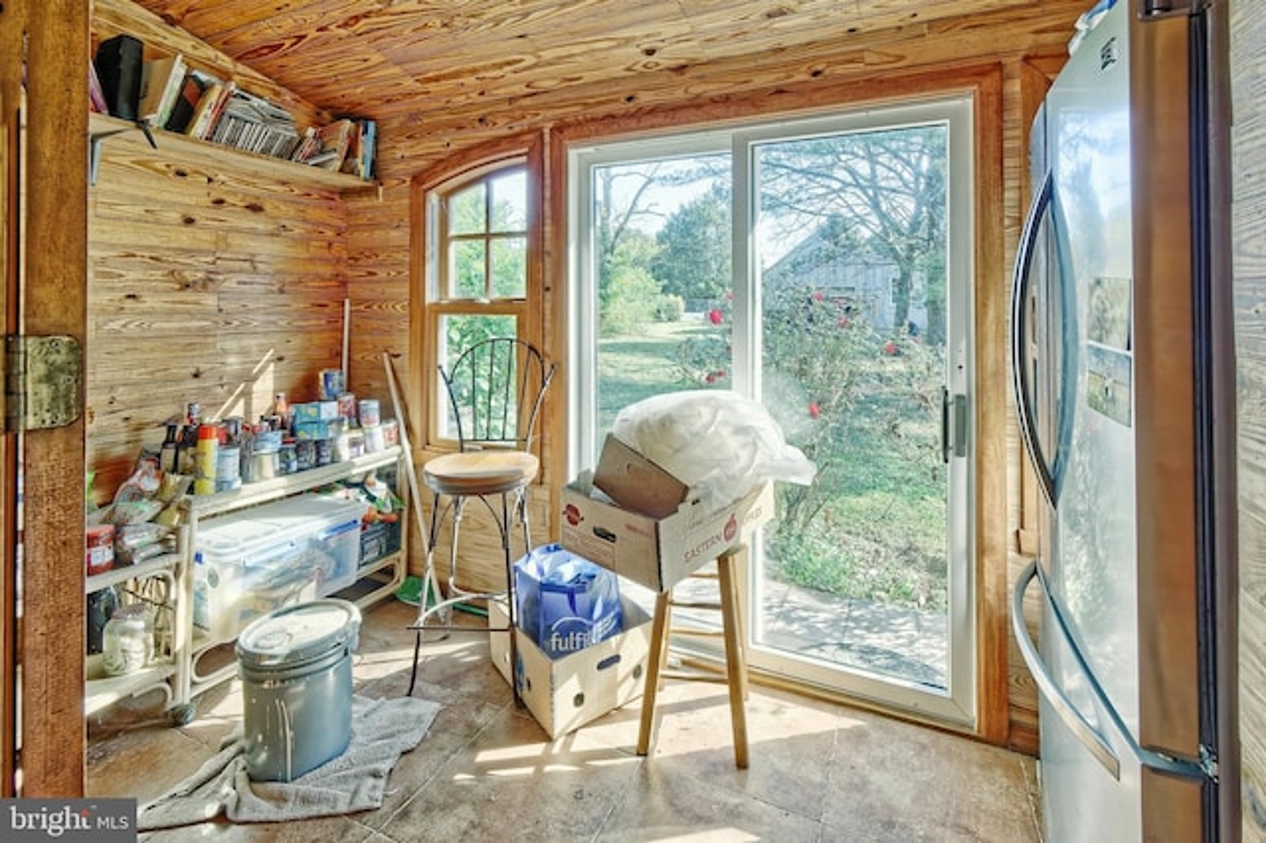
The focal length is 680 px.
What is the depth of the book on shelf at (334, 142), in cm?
294.5
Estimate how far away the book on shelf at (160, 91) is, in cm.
227.7
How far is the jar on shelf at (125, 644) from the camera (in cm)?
210.4
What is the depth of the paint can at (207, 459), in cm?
235.4
